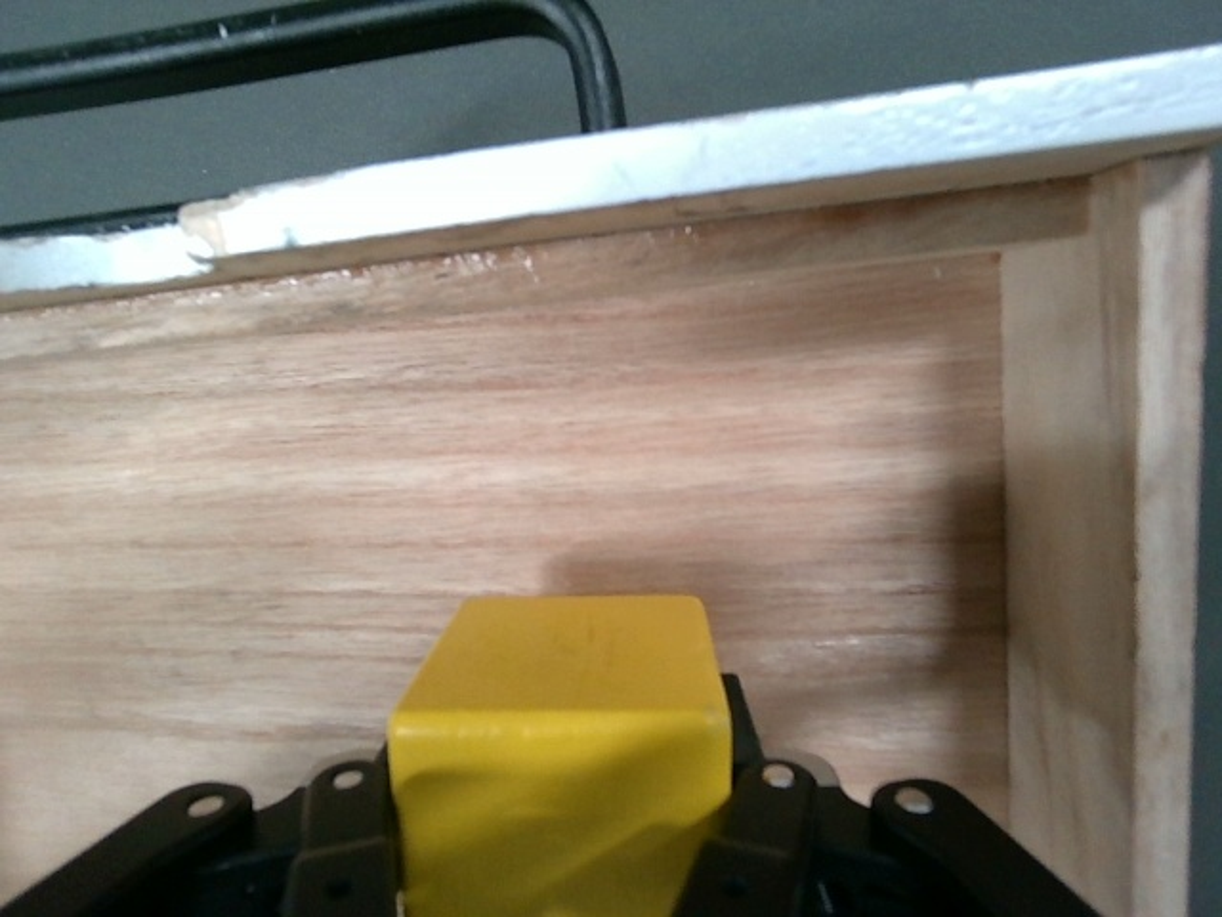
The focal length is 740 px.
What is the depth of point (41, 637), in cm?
20.3
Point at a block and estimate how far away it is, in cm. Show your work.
Location: (566, 747)
Endpoints: (388, 756), (732, 756)
Apparent size = 732 − 388 = 344 px
Actual size ≈ 4.8 cm
Distance from the camera = focal length × actual size / apparent size = 740 × 4.8 / 344 = 10.3 cm
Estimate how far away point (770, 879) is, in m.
0.09
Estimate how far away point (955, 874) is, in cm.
9.2
